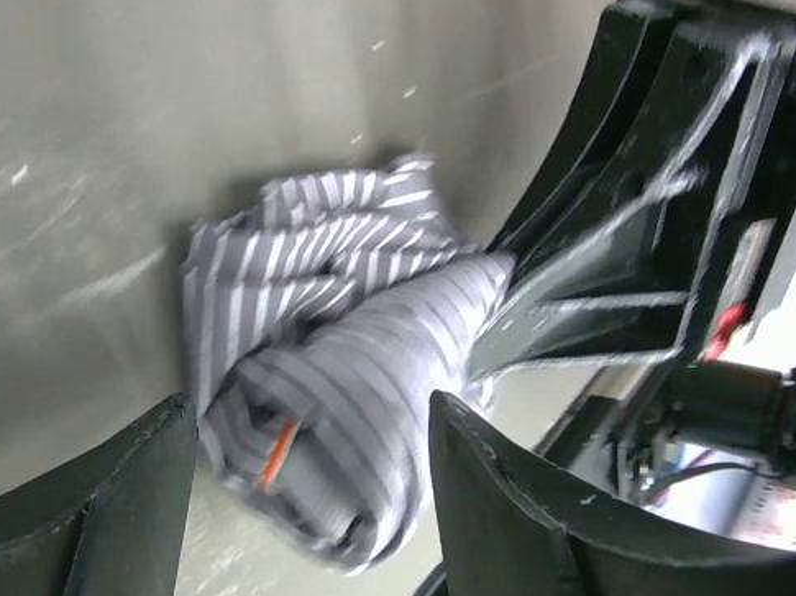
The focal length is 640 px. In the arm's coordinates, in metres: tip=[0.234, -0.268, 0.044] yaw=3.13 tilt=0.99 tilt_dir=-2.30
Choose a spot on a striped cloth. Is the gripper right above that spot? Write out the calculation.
Striped cloth: at (320, 357)
Spot straight below the gripper: (287, 401)
Offset right in the image ≈ 0.011 m
Offset up in the image ≈ 0.009 m
Image right, in the arm's axes = (cos(yaw), sin(yaw)) = (cos(3.13), sin(3.13)) = (-1.000, 0.012)
Image up, in the arm's axes = (-sin(yaw), cos(yaw)) = (-0.012, -1.000)
Move = offset right × image right + offset up × image up = 0.011 × (-1.000, 0.012) + 0.009 × (-0.012, -1.000) = (-0.011, -0.009) m
New position = tip + move = (0.234, -0.268) + (-0.011, -0.009) = (0.223, -0.277) m
Distance to move = √((-0.011)² + (-0.009)²) = 0.014 m
Lined up (within 0.02 m)? 0.014 < 0.02, so yes
